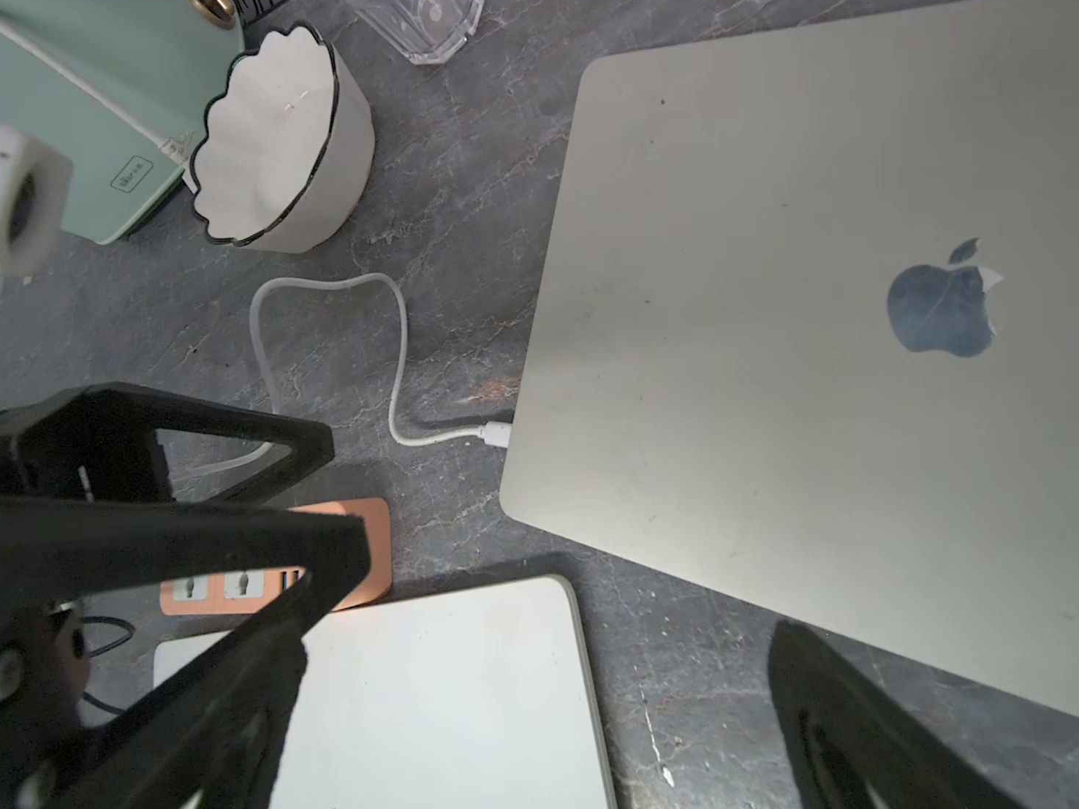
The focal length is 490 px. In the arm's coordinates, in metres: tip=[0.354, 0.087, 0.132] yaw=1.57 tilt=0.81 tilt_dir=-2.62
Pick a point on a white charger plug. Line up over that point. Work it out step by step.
White charger plug: pixel (495, 435)
Spot straight below the gripper: (670, 568)
Error right in the picture ~ -0.082 m
Error up in the picture ~ 0.051 m
Picture right, in the arm's axes = (cos(yaw), sin(yaw)) = (cos(1.57), sin(1.57)) = (0.001, 1.000)
Picture up, in the arm's axes = (-sin(yaw), cos(yaw)) = (-1.000, 0.001)
Move = error right * picture right + error up * picture up = -0.082 * (0.001, 1.000) + 0.051 * (-1.000, 0.001) = (-0.051, -0.082) m
Goal = tip + move = (0.354, 0.087) + (-0.051, -0.082) = (0.303, 0.005) m
Distance to move = sqrt((-0.051)**2 + (-0.082)**2) = 0.097 m
Lined up to begin with (within 0.02 m)? 0.097 >= 0.02, so no
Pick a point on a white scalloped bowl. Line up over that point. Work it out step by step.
White scalloped bowl: pixel (275, 151)
Spot straight below the gripper: (670, 568)
Error right in the picture ~ -0.274 m
Error up in the picture ~ 0.251 m
Picture right, in the arm's axes = (cos(yaw), sin(yaw)) = (cos(1.57), sin(1.57)) = (0.001, 1.000)
Picture up, in the arm's axes = (-sin(yaw), cos(yaw)) = (-1.000, 0.001)
Move = error right * picture right + error up * picture up = -0.274 * (0.001, 1.000) + 0.251 * (-1.000, 0.001) = (-0.251, -0.274) m
Goal = tip + move = (0.354, 0.087) + (-0.251, -0.274) = (0.103, -0.187) m
Distance to move = sqrt((-0.251)**2 + (-0.274)**2) = 0.372 m
Lined up to begin with (within 0.02 m)? 0.372 >= 0.02, so no
